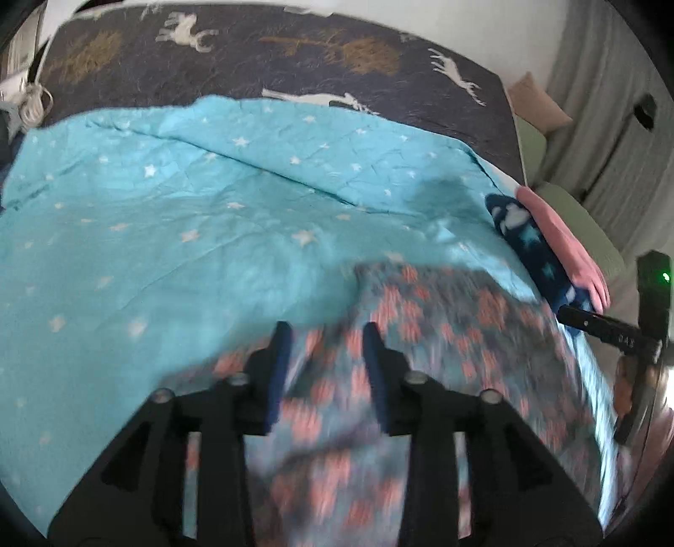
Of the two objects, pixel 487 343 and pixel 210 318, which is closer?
pixel 210 318

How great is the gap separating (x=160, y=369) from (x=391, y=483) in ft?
0.594

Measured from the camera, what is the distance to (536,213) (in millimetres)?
369

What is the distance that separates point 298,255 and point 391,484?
0.217 metres

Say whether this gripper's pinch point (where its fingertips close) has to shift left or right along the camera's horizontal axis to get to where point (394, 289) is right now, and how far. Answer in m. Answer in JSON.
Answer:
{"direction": "right", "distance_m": 0.064}

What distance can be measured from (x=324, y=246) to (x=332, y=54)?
70.5cm

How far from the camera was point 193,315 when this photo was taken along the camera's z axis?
0.184 metres

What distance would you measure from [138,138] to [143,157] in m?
0.078

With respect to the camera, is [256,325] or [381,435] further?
[256,325]

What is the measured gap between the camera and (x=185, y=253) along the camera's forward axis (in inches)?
9.04

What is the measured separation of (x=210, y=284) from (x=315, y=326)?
3.82 inches

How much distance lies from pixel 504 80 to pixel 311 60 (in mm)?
919

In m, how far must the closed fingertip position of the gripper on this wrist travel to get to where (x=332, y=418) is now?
0.071

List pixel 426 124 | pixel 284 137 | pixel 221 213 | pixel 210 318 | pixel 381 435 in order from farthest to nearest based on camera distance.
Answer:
pixel 426 124 → pixel 284 137 → pixel 221 213 → pixel 210 318 → pixel 381 435

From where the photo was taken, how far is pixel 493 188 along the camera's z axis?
65.4cm

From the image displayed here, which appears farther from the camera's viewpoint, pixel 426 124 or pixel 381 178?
pixel 426 124

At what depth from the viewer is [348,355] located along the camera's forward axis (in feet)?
0.605

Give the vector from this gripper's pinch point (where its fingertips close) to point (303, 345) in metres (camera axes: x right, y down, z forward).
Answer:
(-0.015, 0.021, 0.048)

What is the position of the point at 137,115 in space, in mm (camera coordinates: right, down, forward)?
(-455, -366, 422)

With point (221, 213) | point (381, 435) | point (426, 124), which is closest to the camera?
point (381, 435)

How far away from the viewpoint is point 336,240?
288mm

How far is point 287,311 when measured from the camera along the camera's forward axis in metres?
0.206

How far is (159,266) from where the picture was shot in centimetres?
21.2

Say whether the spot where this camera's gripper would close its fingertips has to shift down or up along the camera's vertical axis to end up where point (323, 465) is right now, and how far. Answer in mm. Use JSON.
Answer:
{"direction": "down", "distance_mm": 92}

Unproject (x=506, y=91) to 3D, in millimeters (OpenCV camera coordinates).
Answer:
(829, -799, 747)

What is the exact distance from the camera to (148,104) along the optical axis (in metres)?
0.469

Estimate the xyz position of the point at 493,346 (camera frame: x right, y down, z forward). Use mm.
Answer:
(178, 85, 222)
